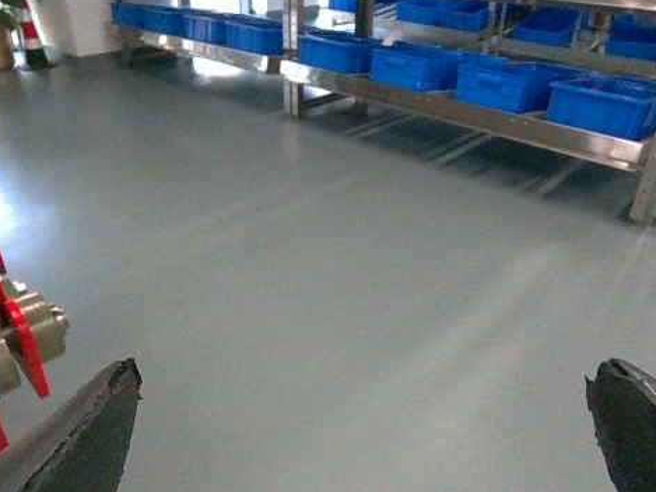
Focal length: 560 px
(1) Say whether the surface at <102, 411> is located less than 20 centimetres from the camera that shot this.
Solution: yes
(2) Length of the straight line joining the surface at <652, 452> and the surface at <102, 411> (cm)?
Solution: 8.2 centimetres
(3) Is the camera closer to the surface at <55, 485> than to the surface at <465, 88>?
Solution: yes
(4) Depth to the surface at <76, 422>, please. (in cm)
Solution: 7.8 centimetres
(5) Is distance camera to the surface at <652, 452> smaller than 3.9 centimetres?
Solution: no
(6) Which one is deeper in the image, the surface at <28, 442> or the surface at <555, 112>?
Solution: the surface at <555, 112>
